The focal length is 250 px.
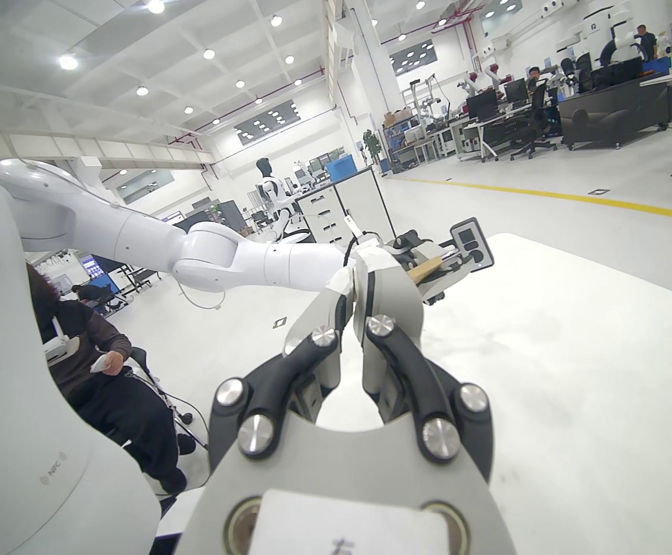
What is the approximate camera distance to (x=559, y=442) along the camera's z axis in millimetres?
246

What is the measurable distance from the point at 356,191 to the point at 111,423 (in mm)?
2122

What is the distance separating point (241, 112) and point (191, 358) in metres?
5.832

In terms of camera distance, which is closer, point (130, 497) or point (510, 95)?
point (130, 497)

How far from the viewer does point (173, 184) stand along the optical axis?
5815mm

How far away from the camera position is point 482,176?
3858 mm

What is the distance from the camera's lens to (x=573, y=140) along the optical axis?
3.168 meters

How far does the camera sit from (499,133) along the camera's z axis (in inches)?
165.04

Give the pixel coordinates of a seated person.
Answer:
(101,362)

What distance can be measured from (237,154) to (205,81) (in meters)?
1.643

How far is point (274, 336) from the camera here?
2.327 m

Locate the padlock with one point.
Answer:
(426, 267)

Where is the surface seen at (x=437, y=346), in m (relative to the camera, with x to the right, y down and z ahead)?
(0.177, 0.152, 0.444)

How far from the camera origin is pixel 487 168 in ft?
13.670

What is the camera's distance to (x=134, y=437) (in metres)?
0.918

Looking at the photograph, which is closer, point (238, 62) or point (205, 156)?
point (238, 62)

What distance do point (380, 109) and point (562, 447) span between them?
584.9cm

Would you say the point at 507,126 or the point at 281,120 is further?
the point at 281,120

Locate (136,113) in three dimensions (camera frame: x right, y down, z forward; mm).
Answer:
(-3889, -2835, 4470)
